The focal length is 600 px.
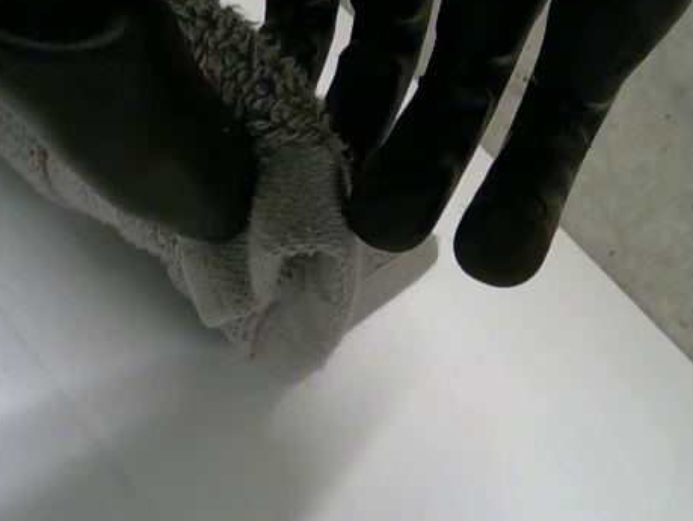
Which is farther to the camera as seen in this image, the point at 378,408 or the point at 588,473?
the point at 588,473

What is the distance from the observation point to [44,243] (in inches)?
8.65

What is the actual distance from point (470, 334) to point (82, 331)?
23.5 centimetres

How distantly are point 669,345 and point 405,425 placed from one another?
0.427 m

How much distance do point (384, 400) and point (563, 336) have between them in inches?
8.78

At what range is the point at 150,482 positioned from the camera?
0.188m

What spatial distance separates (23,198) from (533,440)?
28.6 centimetres

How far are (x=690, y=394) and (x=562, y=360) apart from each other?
203 mm

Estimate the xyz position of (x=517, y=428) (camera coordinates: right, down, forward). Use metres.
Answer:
(0.095, 0.094, 0.334)

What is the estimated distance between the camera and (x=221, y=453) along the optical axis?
21.0 cm

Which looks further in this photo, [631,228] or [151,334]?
[631,228]

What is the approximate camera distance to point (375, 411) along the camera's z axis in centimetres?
27.3

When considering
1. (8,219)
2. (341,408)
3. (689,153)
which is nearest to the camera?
(8,219)

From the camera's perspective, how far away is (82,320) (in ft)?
0.687

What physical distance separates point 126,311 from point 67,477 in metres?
0.069

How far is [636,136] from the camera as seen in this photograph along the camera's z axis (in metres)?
0.583

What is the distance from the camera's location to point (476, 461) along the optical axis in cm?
29.4

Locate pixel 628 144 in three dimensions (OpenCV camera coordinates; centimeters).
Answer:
(26.9, -11.1, 58.8)

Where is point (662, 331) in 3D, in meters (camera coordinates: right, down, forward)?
(0.317, 0.072, 0.612)

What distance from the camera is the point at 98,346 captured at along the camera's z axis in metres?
0.207

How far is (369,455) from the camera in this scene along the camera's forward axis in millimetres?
254

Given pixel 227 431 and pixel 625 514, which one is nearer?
pixel 227 431

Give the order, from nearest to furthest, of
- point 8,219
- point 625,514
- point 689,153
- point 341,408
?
point 8,219 < point 341,408 < point 625,514 < point 689,153
